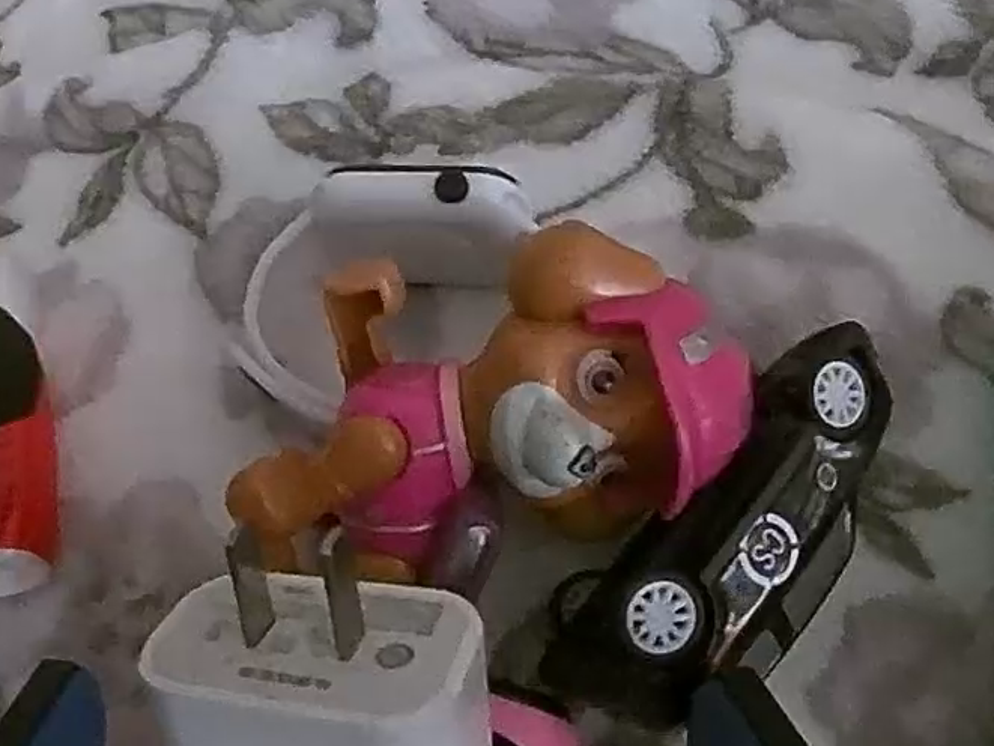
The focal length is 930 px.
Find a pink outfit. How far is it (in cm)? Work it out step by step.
Location: (417, 397)
Edges: (404, 363), (407, 563)
Size in the image = sqrt((407 - 404)^2 + (563 - 363)^2) = 200 px
True size ≈ 3.0 cm
Depth = focal length * true size / size in the image = 930 * 3.0 / 200 = 13.9 cm
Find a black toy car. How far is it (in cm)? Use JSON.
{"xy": [727, 581], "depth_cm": 11.6}
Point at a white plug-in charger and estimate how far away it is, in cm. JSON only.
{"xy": [325, 710], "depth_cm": 9.9}
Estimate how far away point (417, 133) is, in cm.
19.5
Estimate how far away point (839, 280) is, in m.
0.161
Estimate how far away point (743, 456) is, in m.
0.123
